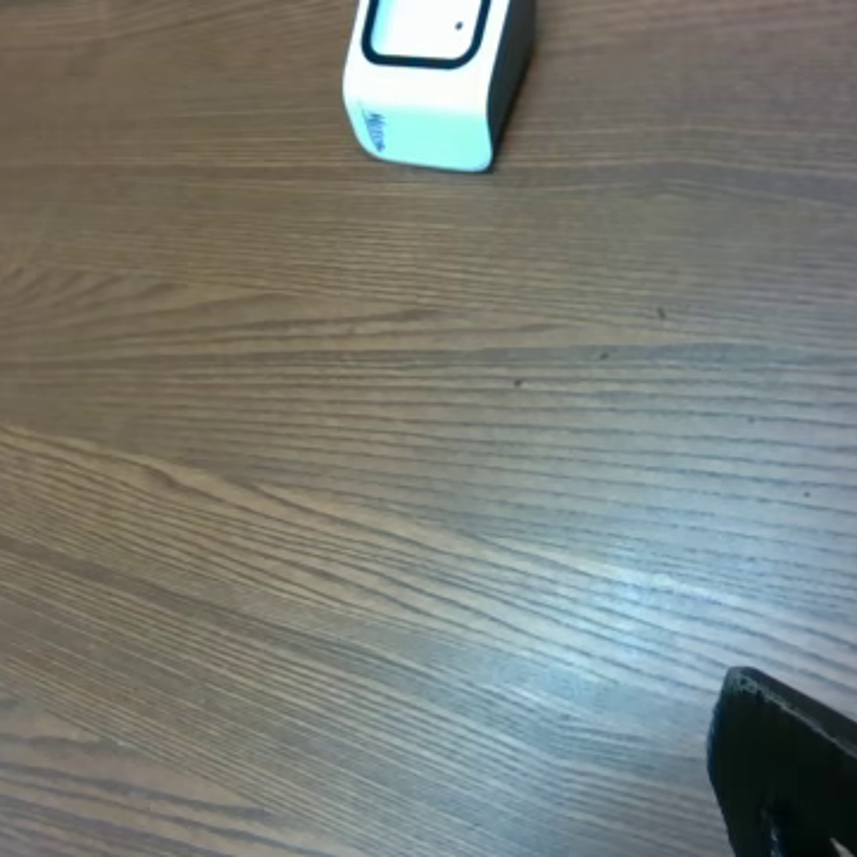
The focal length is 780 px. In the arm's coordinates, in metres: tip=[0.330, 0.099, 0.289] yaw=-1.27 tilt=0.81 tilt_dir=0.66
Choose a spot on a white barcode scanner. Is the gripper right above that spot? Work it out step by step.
White barcode scanner: pixel (439, 58)
Spot straight below the gripper: (558, 689)
Offset right in the picture ~ -0.031 m
Offset up in the picture ~ 0.324 m
Picture right, in the arm's axes = (cos(yaw), sin(yaw)) = (cos(-1.27), sin(-1.27)) = (0.296, -0.955)
Picture up, in the arm's axes = (-sin(yaw), cos(yaw)) = (0.955, 0.296)
Move = offset right * picture right + offset up * picture up = -0.031 * (0.296, -0.955) + 0.324 * (0.955, 0.296) = (0.300, 0.126) m
Target = tip + move = (0.330, 0.099) + (0.300, 0.126) = (0.630, 0.225) m
Distance to move = sqrt(0.300**2 + 0.126**2) = 0.325 m
Lined up (within 0.02 m)? 0.325 >= 0.02, so no
